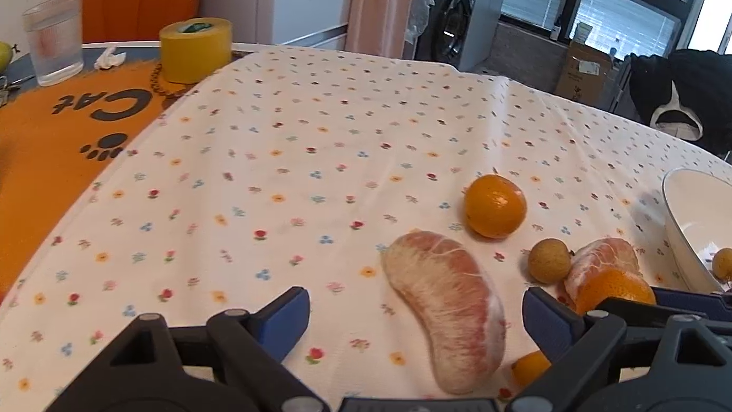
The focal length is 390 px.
Prompt: To reach the white plate seen at (710,217), does the peeled pomelo segment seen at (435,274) need to go left or right, judging by the image?
Response: right

Prompt: Is the peeled pomelo segment too wide for gripper fingers that max out at 80 millimetres? Return a boolean.
Response: false

Prompt: left or right: which way should the yellow tape roll move to be centred horizontally in the shot?
Response: right

Prompt: Depth check: is the white plate seen at (710,217) closer to or farther from the camera than the peeled pomelo segment is? Answer closer or farther.
Response: farther

Prompt: In camera terms, the target is the small orange seen at (496,205): what left/right, up/down and forward/back move should the peeled pomelo segment seen at (435,274) make to get there? (Unit: millimeters)
Response: right 37 millimetres, up 33 millimetres, forward 34 millimetres

Prompt: So the gripper opens to 20 millimetres. Is the small orange seen at (496,205) narrow enough for it? Return a boolean.
Response: false

Prompt: Would a robot that picked up the yellow tape roll and carried it to the peeled pomelo segment need to move it farther from the camera or closer to the camera?
Response: closer

